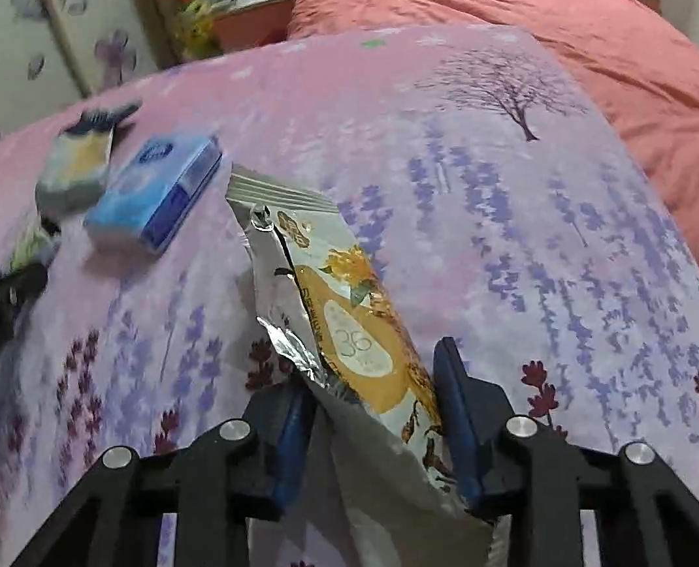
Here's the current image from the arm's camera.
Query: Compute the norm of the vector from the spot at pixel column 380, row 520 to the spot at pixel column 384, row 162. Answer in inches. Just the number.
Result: 6.1
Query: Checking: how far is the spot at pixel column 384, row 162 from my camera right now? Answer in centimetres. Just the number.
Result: 18.9
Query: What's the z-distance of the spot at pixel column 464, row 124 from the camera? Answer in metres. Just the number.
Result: 0.200
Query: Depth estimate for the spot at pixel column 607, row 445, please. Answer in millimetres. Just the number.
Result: 99
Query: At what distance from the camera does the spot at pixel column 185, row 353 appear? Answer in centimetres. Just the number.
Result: 14.4
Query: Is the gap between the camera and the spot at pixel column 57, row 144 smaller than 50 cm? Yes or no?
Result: Yes.
